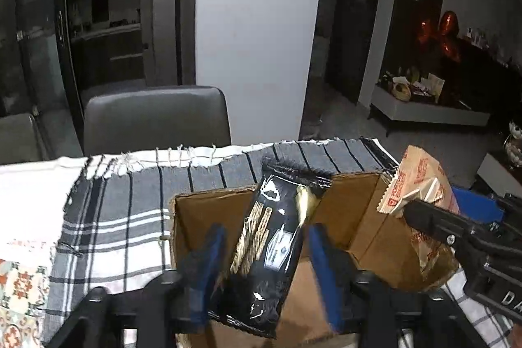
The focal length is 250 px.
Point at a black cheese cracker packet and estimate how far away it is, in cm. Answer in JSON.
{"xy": [250, 295], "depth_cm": 10.4}
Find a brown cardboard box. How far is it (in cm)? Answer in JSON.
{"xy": [376, 239], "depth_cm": 29.0}
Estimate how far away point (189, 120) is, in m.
0.560
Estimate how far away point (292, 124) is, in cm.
147.2
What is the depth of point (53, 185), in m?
0.399
